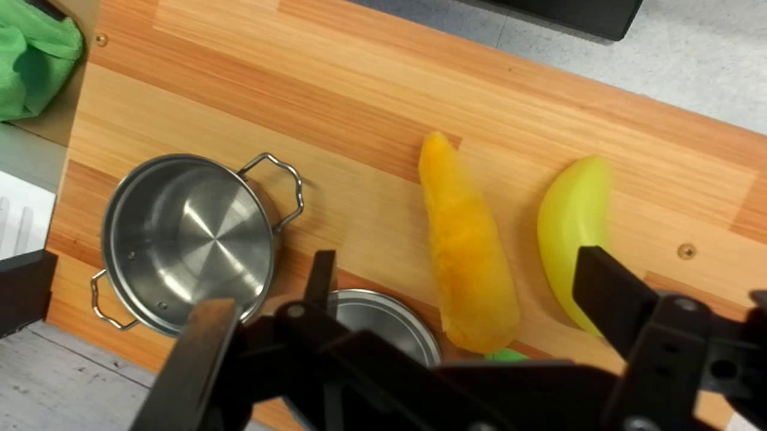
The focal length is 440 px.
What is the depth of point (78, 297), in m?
0.288
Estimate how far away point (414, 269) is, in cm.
24.8
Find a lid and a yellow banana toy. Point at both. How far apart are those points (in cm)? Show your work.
Lid: pixel (368, 310), depth ≈ 24.7 cm
Yellow banana toy: pixel (573, 205), depth ≈ 20.7 cm
Difference in the image plane ≈ 11.4 cm
Depth difference = 24.7 − 20.7 = 4.0 cm
Straight-line distance = √(difference in the image plane² + depth difference²) = √(11.4² + 4.0²) = 12.1 cm
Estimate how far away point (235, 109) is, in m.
0.255
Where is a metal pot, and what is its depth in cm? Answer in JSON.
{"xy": [190, 231], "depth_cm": 26.5}
